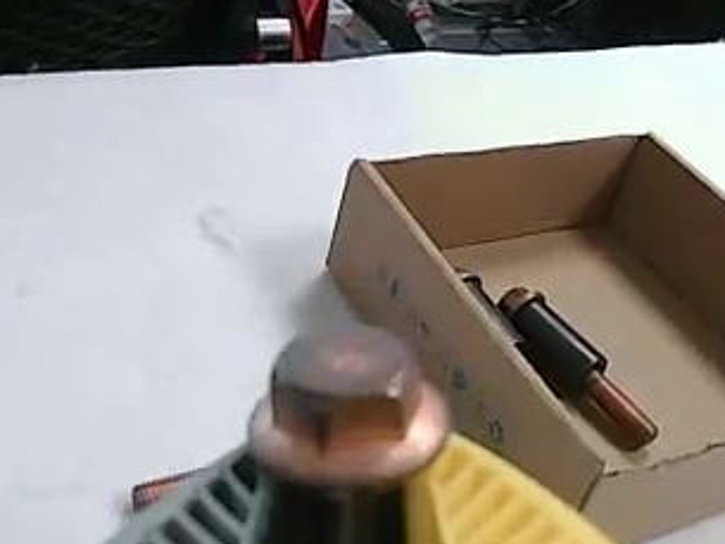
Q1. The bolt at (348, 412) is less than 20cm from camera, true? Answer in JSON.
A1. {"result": true}

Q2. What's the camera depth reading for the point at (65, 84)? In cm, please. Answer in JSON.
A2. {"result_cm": 48.1}

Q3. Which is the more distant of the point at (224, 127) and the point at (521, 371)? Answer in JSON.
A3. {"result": "point at (224, 127)"}

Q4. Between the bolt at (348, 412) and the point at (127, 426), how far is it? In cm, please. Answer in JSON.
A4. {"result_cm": 24.3}

